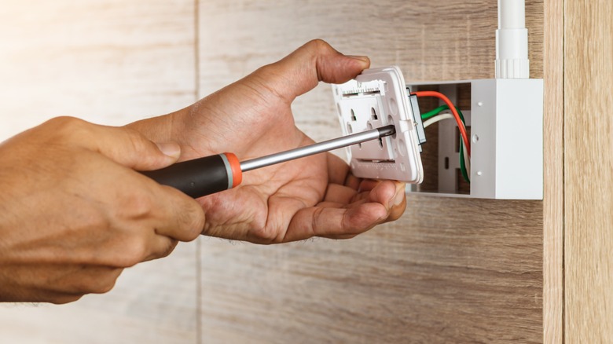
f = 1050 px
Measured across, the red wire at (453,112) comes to three millimetres.
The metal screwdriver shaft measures seven millimetres across.
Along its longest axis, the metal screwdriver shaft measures one hundred five millimetres.
